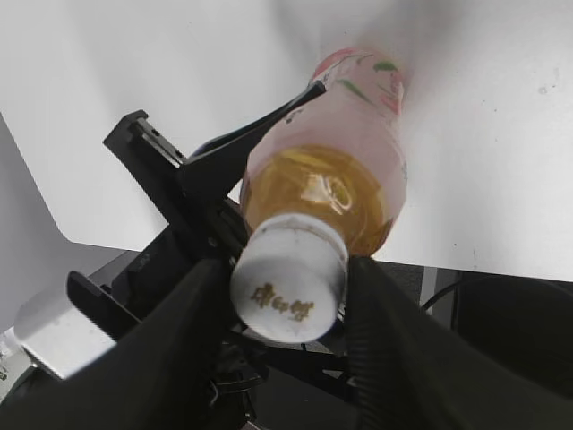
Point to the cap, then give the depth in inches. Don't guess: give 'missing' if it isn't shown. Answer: (289, 285), 4.3 inches
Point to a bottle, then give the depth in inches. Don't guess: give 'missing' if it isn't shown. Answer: (344, 169), 5.3 inches
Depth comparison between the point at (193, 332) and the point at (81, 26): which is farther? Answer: The farther one is the point at (81, 26).
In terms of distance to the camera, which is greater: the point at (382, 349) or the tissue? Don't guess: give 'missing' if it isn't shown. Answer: missing
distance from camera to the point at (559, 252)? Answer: Estimated at 11.2 inches.
